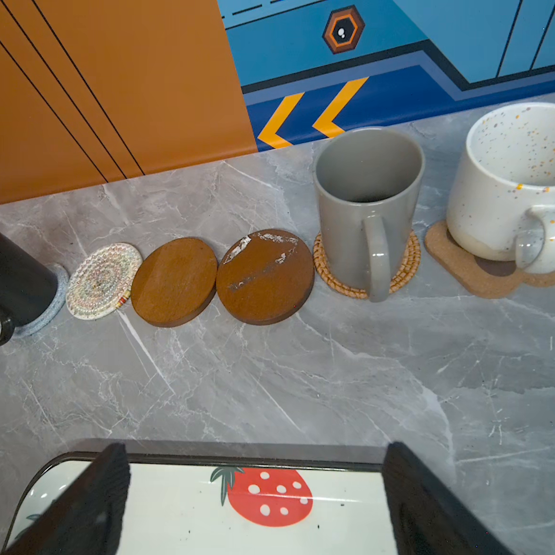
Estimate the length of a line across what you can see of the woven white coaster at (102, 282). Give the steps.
True size ≈ 10.4 cm
Edge pixels: (88, 320), (115, 243)
Size in pixels = √((115 - 88)² + (320 - 243)²) = 82 px
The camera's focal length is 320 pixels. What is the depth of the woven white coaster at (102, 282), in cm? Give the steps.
Distance = focal length · true size / size in pixels = 320 · 10.4 / 82 = 40.6 cm
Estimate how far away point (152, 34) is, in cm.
38.4
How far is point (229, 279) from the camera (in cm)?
35.4
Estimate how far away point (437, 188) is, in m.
0.361
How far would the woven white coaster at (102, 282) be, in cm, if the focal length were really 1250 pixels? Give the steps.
Distance = focal length · true size / size in pixels = 1250 · 10.4 / 82 = 158.5 cm
